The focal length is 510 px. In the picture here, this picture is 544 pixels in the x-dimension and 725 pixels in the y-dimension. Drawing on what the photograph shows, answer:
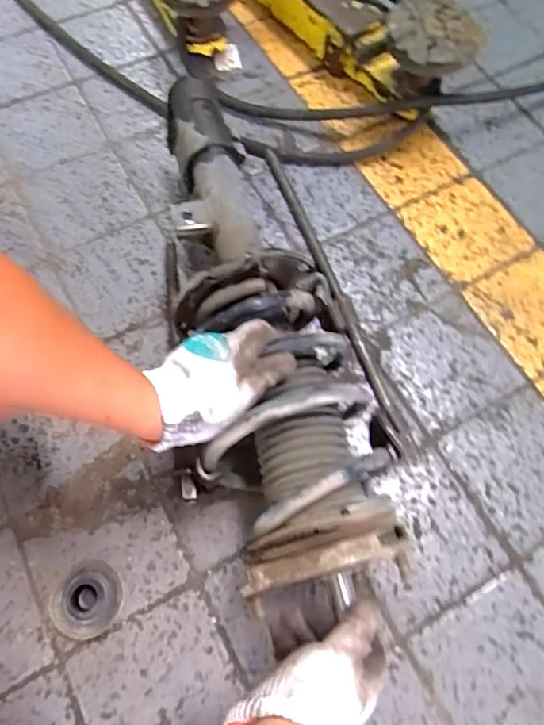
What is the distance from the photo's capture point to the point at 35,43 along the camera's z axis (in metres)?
0.896

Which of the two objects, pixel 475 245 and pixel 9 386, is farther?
pixel 475 245

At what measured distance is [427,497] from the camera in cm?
58.2

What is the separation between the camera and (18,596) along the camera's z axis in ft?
1.735

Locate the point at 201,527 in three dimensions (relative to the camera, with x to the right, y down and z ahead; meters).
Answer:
(-0.079, 0.185, 0.569)

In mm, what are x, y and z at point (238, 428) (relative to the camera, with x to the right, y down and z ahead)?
(-29, 58, 444)

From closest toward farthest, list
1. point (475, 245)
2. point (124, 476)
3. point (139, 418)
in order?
1. point (139, 418)
2. point (124, 476)
3. point (475, 245)

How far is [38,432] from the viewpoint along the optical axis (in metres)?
0.603

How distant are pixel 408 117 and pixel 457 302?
0.308 meters

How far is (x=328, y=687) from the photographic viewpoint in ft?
1.178

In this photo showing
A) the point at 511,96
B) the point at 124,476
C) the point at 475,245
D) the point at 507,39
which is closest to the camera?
the point at 124,476

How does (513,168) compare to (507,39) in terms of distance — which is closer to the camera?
(513,168)

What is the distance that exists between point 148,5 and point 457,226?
0.699 metres

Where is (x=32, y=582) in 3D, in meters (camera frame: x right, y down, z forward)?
(-0.250, 0.231, 0.534)

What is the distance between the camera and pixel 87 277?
0.690 metres

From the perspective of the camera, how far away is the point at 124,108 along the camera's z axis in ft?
2.705

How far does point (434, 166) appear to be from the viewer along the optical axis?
782mm

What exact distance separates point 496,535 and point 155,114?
77.5 centimetres

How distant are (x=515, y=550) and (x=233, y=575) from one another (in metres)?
0.313

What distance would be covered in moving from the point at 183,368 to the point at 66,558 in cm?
27.4

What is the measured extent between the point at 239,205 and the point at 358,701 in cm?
48.8

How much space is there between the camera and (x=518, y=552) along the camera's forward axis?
1.852 feet
